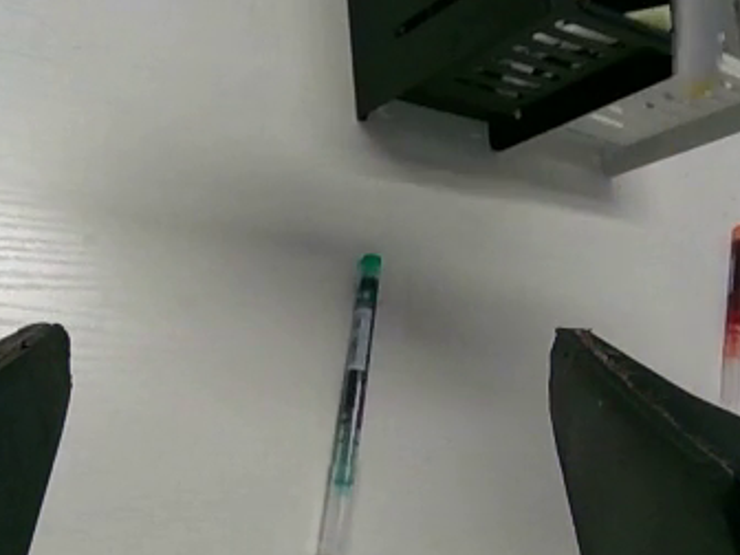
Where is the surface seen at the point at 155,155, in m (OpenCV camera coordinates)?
(-0.092, -0.052, 0.366)

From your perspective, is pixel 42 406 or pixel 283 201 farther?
pixel 283 201

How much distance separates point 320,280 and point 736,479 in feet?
1.08

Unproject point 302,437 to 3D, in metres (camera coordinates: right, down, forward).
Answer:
(-0.030, 0.070, 0.383)

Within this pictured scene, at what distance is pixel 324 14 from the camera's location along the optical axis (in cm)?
44.6

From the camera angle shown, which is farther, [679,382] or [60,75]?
[679,382]

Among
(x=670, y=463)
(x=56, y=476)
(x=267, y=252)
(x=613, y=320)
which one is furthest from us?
(x=613, y=320)

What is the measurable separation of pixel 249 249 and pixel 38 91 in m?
0.11

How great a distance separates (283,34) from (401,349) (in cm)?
16.7

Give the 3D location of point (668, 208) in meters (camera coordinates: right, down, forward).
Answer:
(0.209, -0.049, 0.614)

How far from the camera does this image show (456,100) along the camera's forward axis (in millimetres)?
466

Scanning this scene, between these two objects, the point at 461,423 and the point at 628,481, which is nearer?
the point at 628,481

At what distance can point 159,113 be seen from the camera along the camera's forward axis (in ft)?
1.22

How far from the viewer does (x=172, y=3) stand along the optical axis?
1.274ft

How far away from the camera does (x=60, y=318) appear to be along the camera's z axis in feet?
1.07

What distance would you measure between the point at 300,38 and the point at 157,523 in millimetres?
241

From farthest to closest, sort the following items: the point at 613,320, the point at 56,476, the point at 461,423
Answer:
1. the point at 613,320
2. the point at 461,423
3. the point at 56,476

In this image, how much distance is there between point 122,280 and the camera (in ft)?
1.13

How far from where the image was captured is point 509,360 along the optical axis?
477mm

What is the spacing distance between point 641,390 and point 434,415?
328mm

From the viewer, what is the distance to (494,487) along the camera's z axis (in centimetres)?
45.0

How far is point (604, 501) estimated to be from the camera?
121 millimetres

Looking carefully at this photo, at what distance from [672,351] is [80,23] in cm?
41.9
